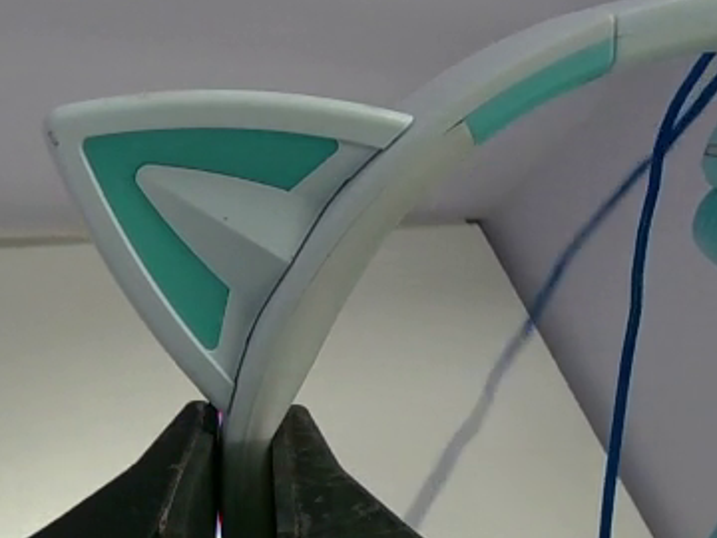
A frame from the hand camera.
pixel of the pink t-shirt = Not found
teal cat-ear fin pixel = column 202, row 192
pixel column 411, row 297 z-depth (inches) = 36.4
